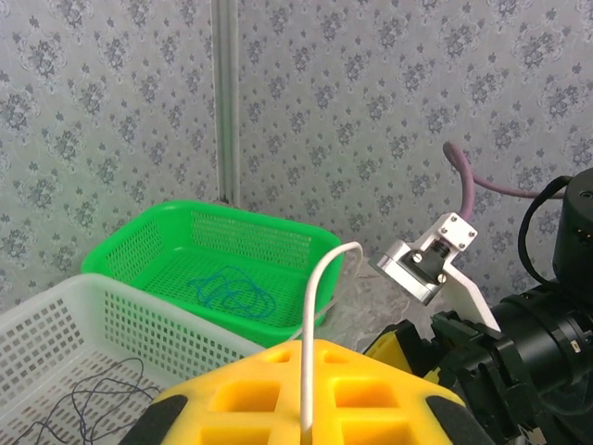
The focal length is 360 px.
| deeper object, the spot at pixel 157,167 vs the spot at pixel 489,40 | The spot at pixel 157,167. |
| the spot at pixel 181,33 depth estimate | 27.8 inches. |
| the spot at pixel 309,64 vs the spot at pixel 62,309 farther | The spot at pixel 309,64. |
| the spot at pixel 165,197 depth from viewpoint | 31.8 inches. |
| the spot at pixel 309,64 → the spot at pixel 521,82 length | 15.1 inches. |
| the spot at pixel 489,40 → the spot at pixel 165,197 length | 27.0 inches. |
